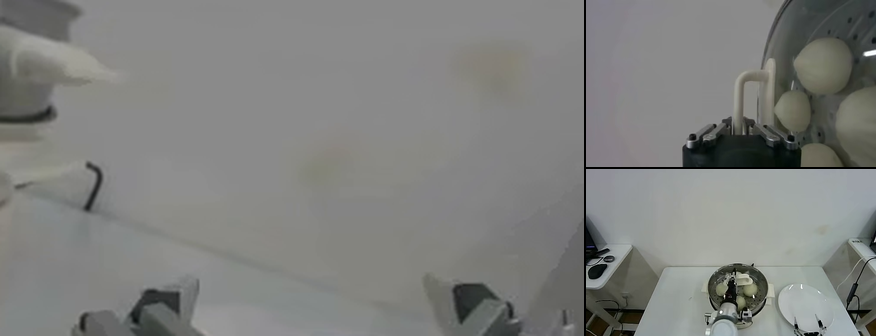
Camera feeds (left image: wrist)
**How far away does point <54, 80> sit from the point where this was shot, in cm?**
28.4 centimetres

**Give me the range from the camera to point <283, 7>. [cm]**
66.3 centimetres

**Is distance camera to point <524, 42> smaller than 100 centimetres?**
yes

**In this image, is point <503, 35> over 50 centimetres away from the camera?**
yes

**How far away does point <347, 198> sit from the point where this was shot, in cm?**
70.6 centimetres

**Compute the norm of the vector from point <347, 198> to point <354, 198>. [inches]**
0.3 inches

